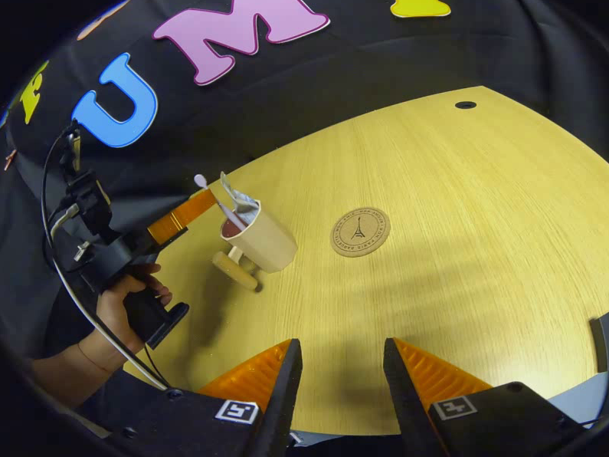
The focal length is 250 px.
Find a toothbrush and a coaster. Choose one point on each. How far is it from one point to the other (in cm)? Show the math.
Toothbrush: pixel (234, 221), depth ≈ 34.0 cm
Coaster: pixel (361, 231), depth ≈ 35.6 cm
Offset across the image ≈ 18.5 cm
Depth offset = 35.6 - 34.0 = 1.6 cm
Straight-line distance = √(offset across the image² + depth offset²) = √(18.5² + 1.6²) = 18.6 cm
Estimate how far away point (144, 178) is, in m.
0.647
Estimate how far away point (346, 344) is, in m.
0.254
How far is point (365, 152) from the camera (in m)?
0.499
